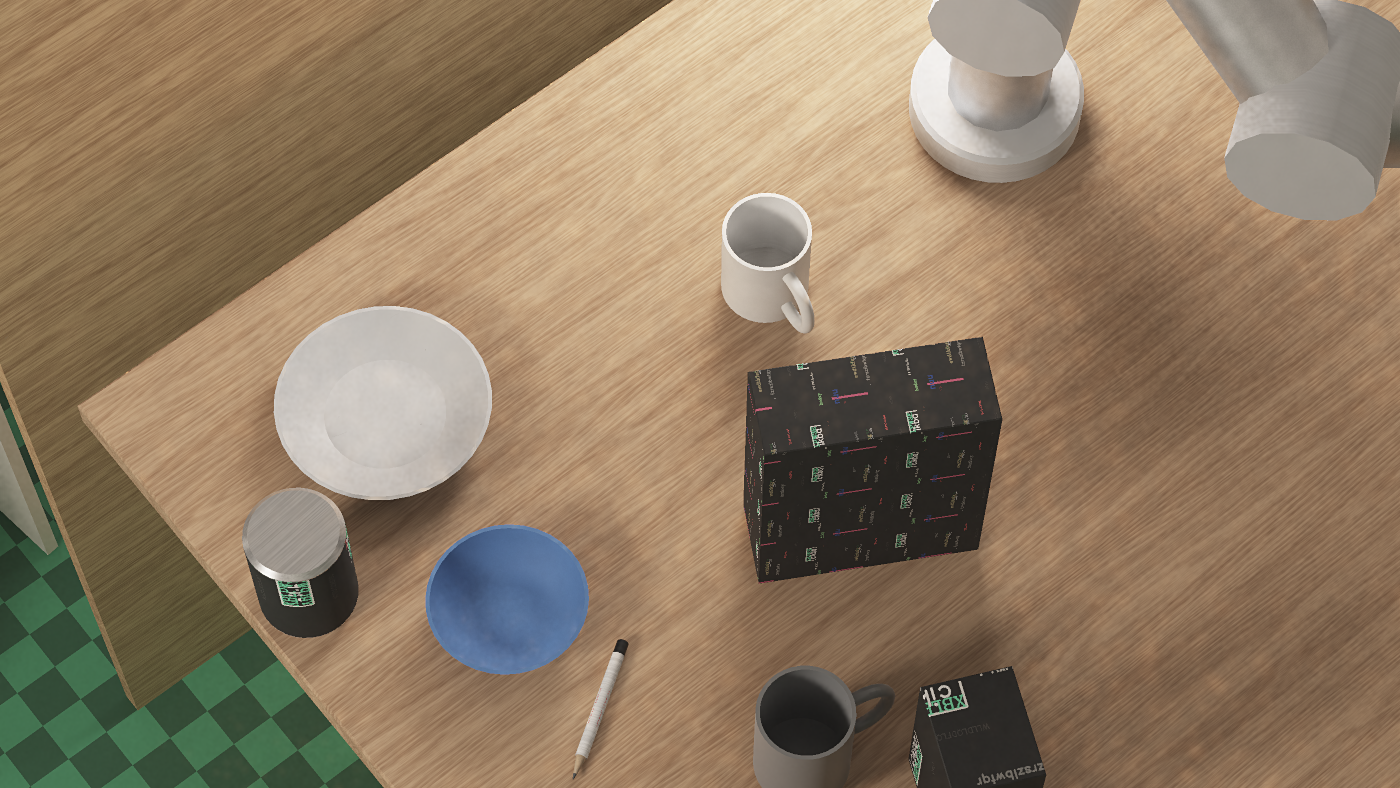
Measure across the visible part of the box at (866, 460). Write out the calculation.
True span ≈ 19.0 cm
Opposite edges: (744, 479), (998, 440)
Apparent span = sqrt((998 - 744)^2 + (479 - 440)^2) = 257 px
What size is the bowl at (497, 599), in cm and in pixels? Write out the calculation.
True span ≈ 11.9 cm
Opposite edges: (426, 605), (588, 593)
Apparent span = sqrt((588 - 426)^2 + (605 - 593)^2) = 162 px
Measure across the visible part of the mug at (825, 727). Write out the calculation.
True span ≈ 8.3 cm
Opposite edges: (755, 727), (870, 727)
Apparent span = 870 - 755 = 115 px
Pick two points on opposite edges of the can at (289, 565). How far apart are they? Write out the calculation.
True span ≈ 7.2 cm
Opposite edges: (252, 576), (350, 548)
Apparent span = sqrt((350 - 252)^2 + (576 - 548)^2) = 102 px
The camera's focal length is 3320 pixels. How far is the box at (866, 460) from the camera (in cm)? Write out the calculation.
Depth = focal length * true span / apparent span = 3320 * 19.0 / 257 = 245.4 cm
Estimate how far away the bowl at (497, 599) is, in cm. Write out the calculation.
Depth = focal length * true span / apparent span = 3320 * 11.9 / 162 = 243.9 cm
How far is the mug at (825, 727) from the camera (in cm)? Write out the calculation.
Depth = focal length * true span / apparent span = 3320 * 8.3 / 115 = 239.6 cm
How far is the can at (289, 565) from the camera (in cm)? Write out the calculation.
Depth = focal length * true span / apparent span = 3320 * 7.2 / 102 = 234.4 cm
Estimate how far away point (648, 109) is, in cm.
265.6
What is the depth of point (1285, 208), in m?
2.30
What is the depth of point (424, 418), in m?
2.52
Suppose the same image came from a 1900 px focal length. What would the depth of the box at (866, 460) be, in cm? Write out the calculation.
Depth = focal length * true span / apparent span = 1900 * 19.0 / 257 = 140.5 cm
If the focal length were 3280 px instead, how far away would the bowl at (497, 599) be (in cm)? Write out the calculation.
Depth = focal length * true span / apparent span = 3280 * 11.9 / 162 = 240.9 cm
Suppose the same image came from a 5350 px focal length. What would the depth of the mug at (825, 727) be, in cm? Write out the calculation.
Depth = focal length * true span / apparent span = 5350 * 8.3 / 115 = 386.1 cm
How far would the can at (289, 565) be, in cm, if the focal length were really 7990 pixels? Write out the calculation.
Depth = focal length * true span / apparent span = 7990 * 7.2 / 102 = 564.0 cm
